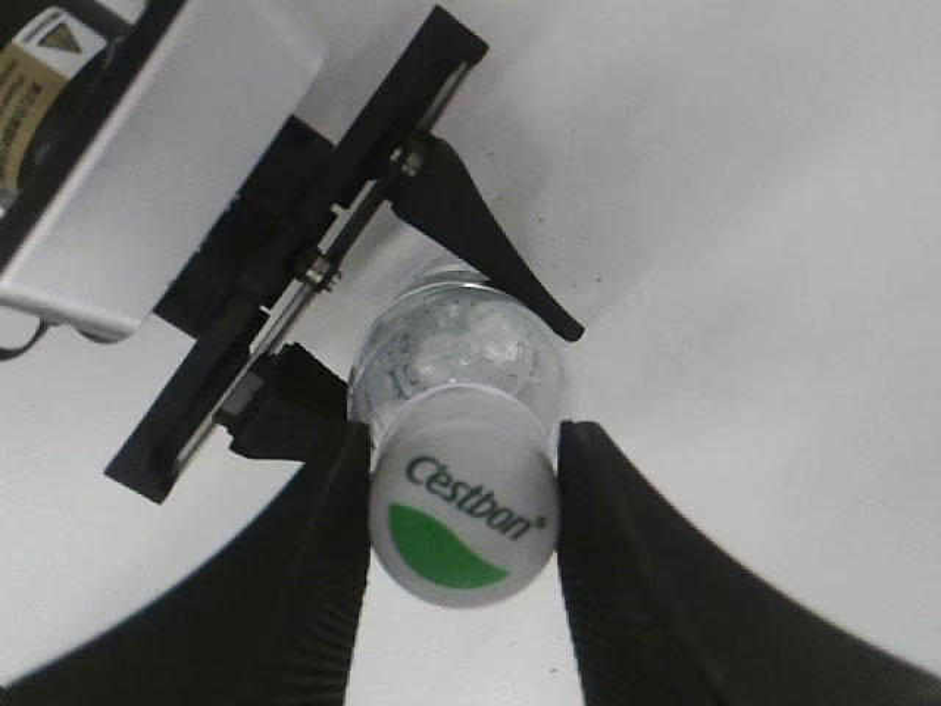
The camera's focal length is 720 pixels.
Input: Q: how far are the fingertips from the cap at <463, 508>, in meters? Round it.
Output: Around 0.01 m, I'd say.
